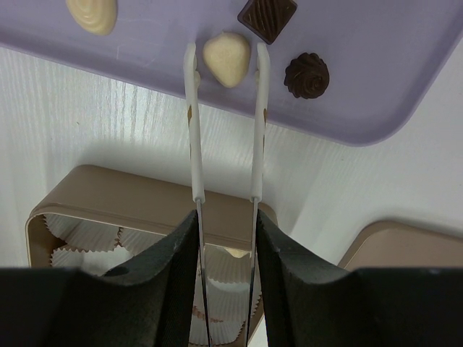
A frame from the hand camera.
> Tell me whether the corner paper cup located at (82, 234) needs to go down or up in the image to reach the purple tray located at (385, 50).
Up
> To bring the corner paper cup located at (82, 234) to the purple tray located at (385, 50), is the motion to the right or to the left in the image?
Right
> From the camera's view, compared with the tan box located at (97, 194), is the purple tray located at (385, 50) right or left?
Right
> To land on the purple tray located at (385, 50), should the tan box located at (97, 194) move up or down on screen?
Up
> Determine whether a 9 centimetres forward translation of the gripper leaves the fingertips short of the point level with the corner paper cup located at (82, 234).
No
